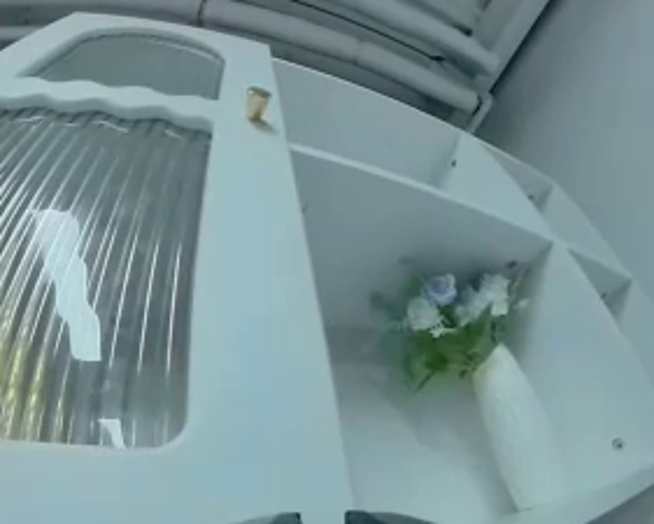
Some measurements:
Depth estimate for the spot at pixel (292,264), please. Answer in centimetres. 16.7 centimetres
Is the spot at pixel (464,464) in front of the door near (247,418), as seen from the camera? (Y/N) N
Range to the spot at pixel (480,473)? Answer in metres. 0.412 metres
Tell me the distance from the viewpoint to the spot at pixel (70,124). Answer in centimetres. 22.2 centimetres
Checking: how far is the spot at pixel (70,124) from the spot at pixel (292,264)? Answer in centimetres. 20.5 centimetres
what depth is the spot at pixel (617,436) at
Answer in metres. 0.306 metres
